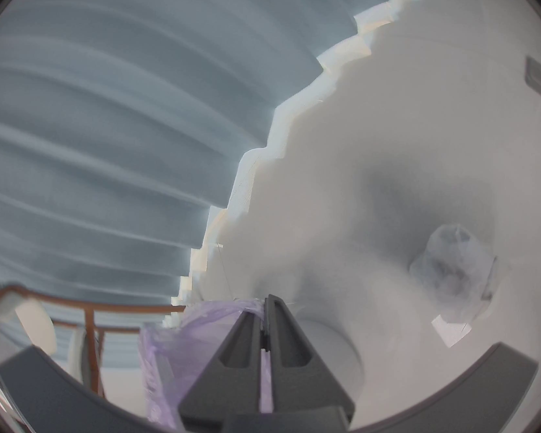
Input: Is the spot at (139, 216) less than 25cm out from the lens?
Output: Nope
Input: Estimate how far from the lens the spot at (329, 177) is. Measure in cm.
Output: 27.9cm
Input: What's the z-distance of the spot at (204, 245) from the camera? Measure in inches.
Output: 24.4in
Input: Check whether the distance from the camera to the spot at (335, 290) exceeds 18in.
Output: Nope
